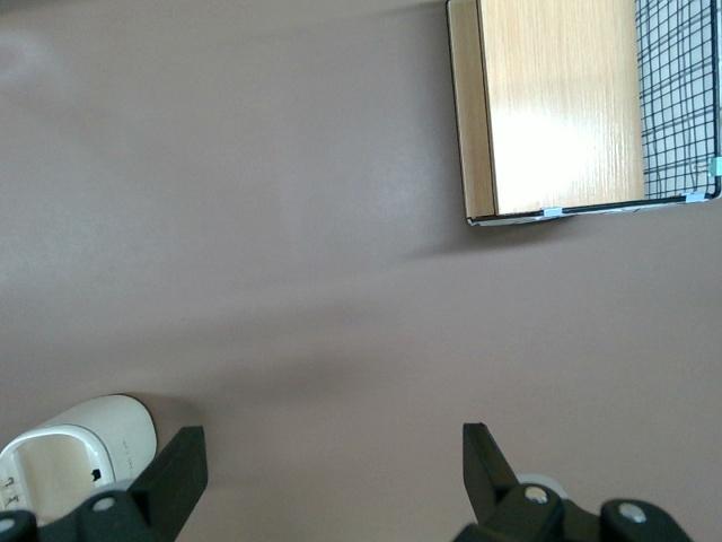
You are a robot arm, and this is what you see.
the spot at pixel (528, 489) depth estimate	95 millimeters
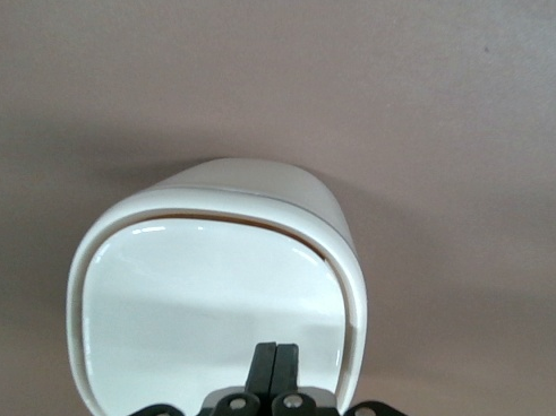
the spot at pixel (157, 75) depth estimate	290 millimeters
